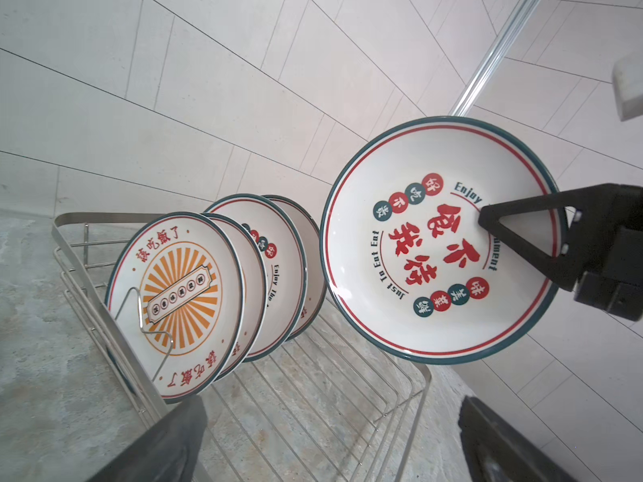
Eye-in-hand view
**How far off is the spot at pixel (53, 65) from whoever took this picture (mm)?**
Approximately 380 mm.

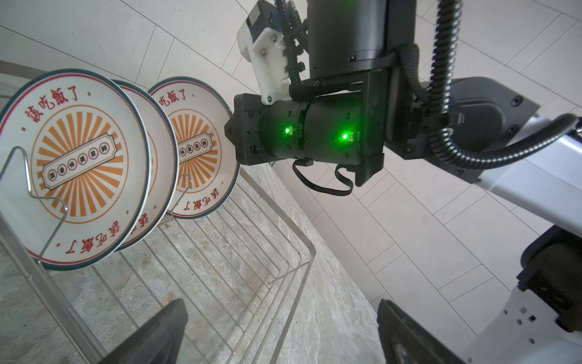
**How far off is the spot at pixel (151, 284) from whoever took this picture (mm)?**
Approximately 271 mm.

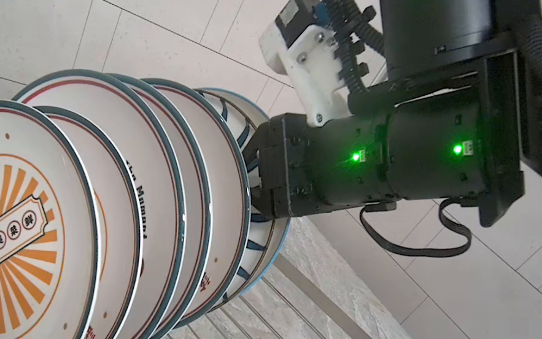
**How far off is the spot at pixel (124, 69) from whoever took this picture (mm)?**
Approximately 570 mm.

